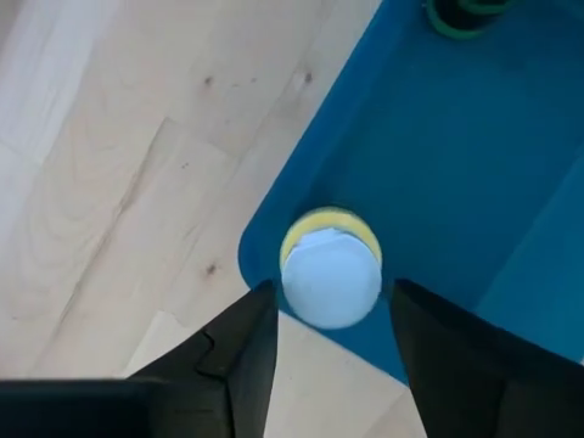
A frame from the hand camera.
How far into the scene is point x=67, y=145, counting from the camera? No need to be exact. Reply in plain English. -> The picture puts point x=67, y=145 at a depth of 8 in.
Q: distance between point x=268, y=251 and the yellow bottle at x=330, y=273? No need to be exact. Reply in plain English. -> distance from point x=268, y=251 to the yellow bottle at x=330, y=273 is roughly 2 in
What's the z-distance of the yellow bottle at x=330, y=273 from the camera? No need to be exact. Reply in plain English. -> The z-distance from the camera to the yellow bottle at x=330, y=273 is 4 in.
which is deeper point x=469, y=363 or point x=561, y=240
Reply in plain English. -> Between point x=469, y=363 and point x=561, y=240, the greater distance from the camera belongs to point x=561, y=240.
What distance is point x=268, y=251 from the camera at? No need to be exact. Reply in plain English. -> Relative to the camera, point x=268, y=251 sits at a depth of 6 in.
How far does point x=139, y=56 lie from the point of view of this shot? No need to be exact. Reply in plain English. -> Seen from the camera, point x=139, y=56 lies at a depth of 8 in.
